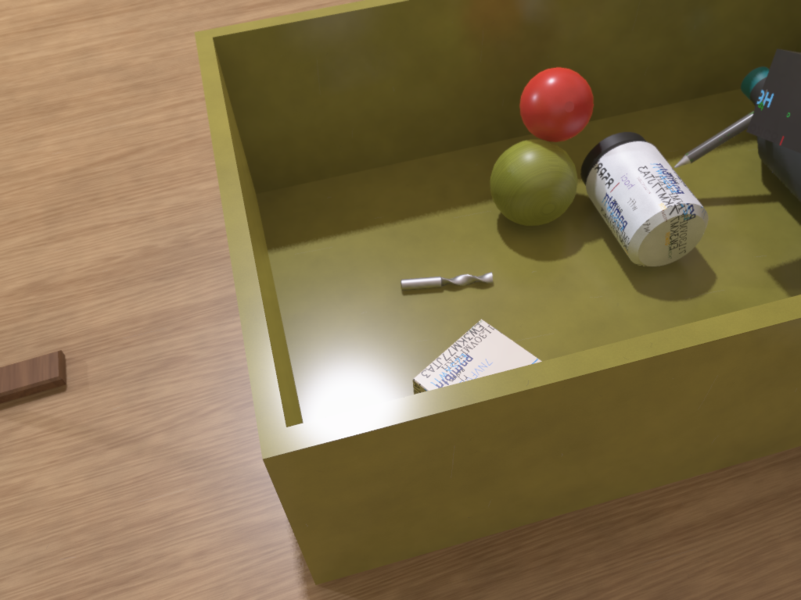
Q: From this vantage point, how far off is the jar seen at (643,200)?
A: Somewhere near 58.6 centimeters.
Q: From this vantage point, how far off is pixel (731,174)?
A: Somewhere near 69.3 centimeters.
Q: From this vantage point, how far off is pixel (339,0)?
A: Somewhere near 95.7 centimeters.
